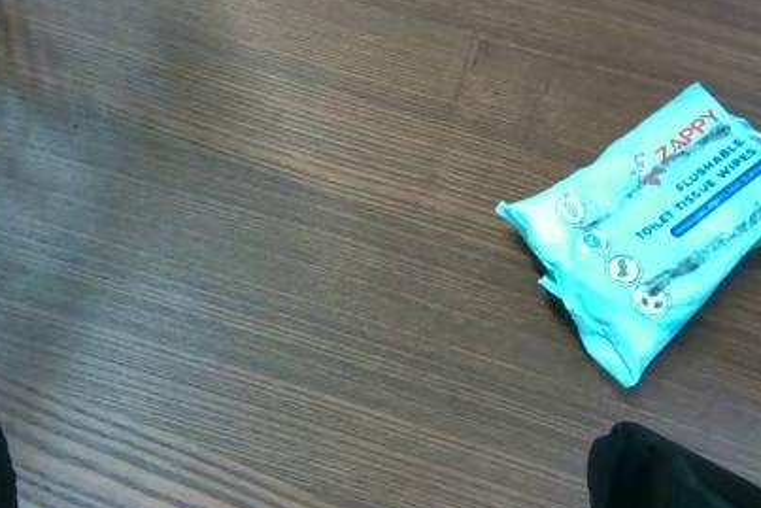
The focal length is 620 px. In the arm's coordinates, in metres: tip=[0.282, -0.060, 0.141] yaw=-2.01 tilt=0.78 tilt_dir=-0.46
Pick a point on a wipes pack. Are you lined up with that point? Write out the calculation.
Wipes pack: at (697, 189)
Spot straight below the gripper: (299, 451)
Gap right in the picture ≈ 0.157 m
Gap up in the picture ≈ 0.099 m
Picture right, in the arm's axes = (cos(yaw), sin(yaw)) = (cos(-2.01), sin(-2.01)) = (-0.425, -0.905)
Picture up, in the arm's axes = (-sin(yaw), cos(yaw)) = (0.905, -0.425)
Move = gap right × picture right + gap up × picture up = 0.157 × (-0.425, -0.905) + 0.099 × (0.905, -0.425) = (0.023, -0.184) m
Goal = tip + move = (0.282, -0.060) + (0.023, -0.184) = (0.305, -0.244) m
Distance to move = √(0.023² + (-0.184)²) = 0.185 m
Lined up (within 0.02 m)? 0.185 ≥ 0.02, so no
